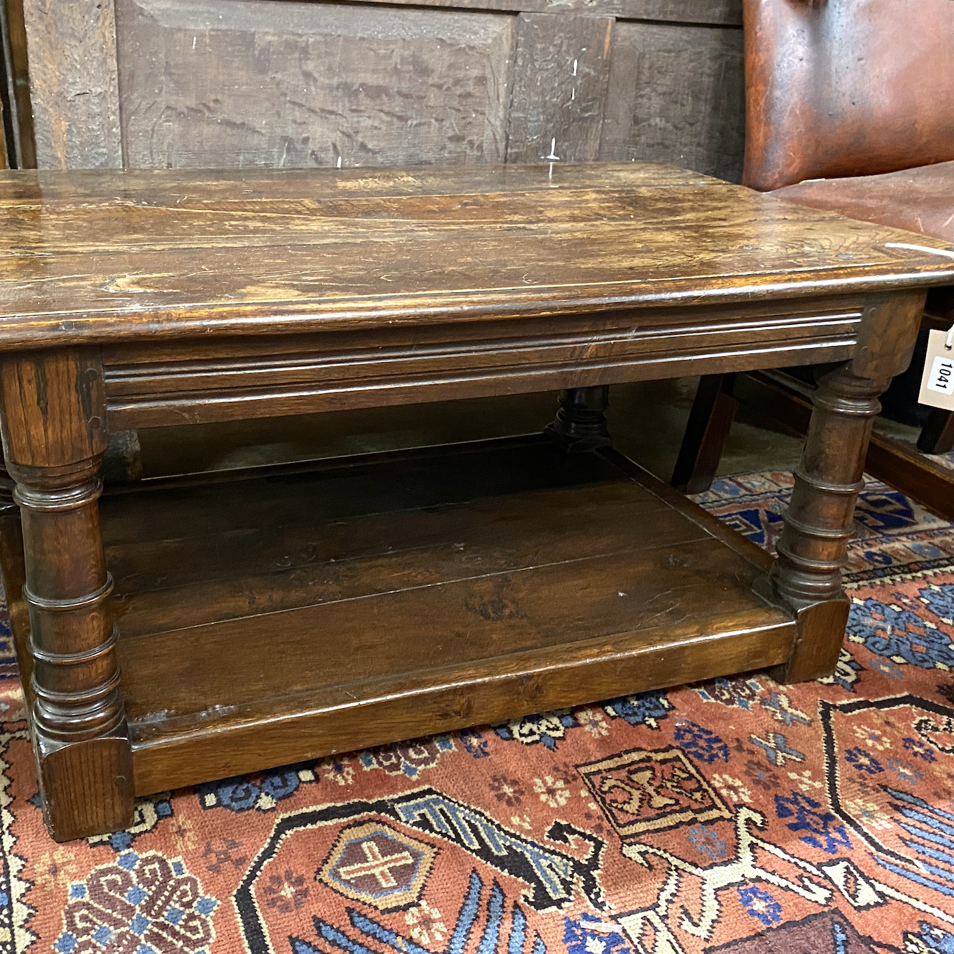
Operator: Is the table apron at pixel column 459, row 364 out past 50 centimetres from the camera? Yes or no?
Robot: yes
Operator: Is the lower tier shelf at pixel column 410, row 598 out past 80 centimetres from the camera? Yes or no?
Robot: yes
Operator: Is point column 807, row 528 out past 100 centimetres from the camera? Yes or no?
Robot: yes
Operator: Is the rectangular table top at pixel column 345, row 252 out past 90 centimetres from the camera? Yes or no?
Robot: yes
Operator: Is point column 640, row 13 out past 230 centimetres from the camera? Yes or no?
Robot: no
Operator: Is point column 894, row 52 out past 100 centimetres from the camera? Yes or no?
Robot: yes
